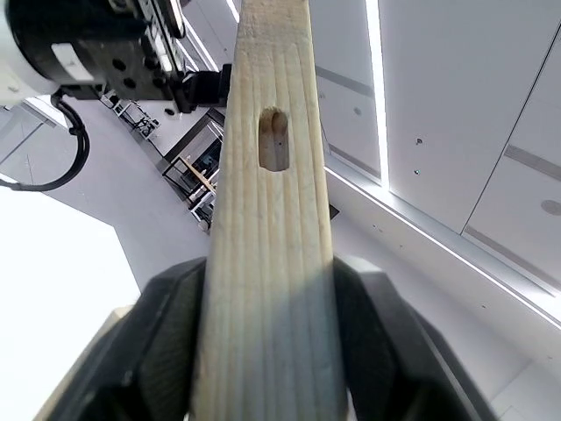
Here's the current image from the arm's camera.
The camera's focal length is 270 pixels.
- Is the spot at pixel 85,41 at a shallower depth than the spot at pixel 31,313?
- Yes.
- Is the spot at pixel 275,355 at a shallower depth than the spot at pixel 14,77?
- Yes.
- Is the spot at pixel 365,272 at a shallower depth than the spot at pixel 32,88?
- Yes.
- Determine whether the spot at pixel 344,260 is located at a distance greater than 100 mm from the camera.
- No.
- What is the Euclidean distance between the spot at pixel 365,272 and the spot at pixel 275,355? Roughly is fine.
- Roughly 34 mm in a straight line.
